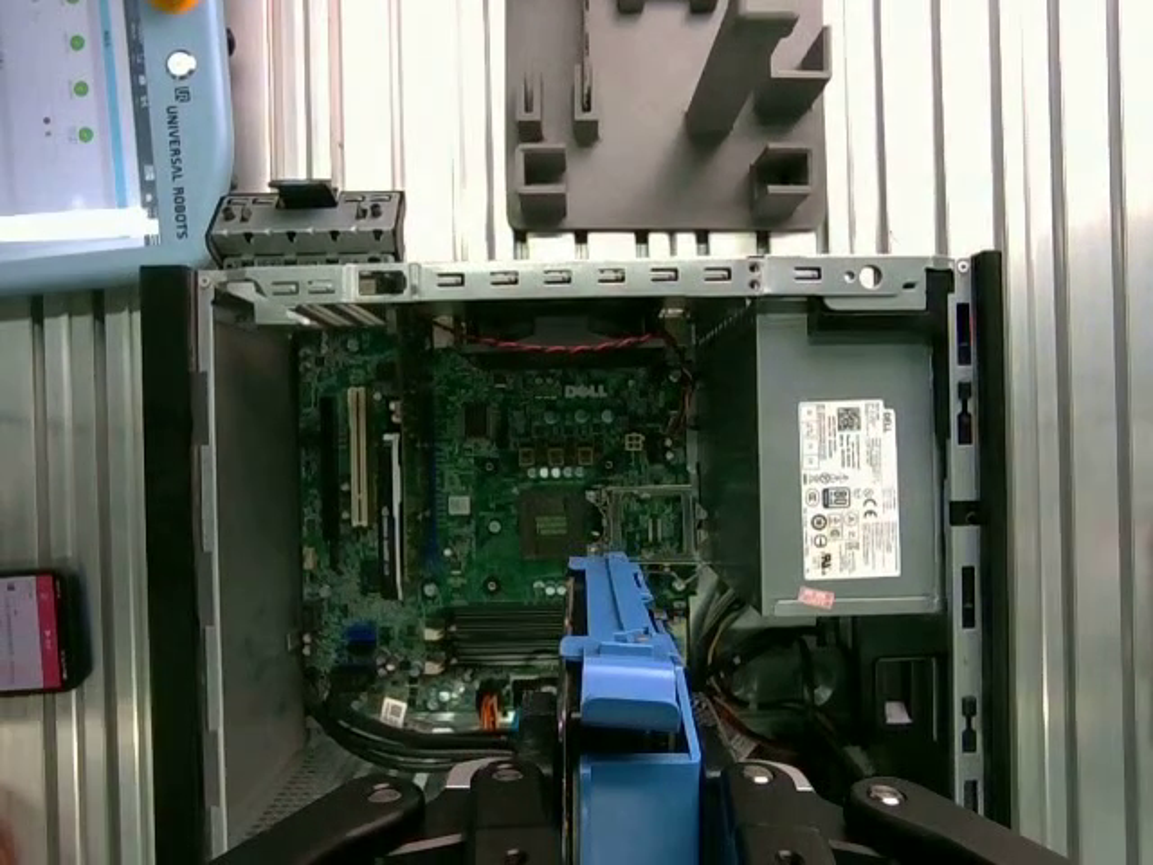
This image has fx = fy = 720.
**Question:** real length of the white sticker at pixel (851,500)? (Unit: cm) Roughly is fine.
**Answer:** 8

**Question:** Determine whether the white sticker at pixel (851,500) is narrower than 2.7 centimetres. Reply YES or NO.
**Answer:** NO.

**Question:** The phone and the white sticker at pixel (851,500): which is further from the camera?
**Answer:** phone

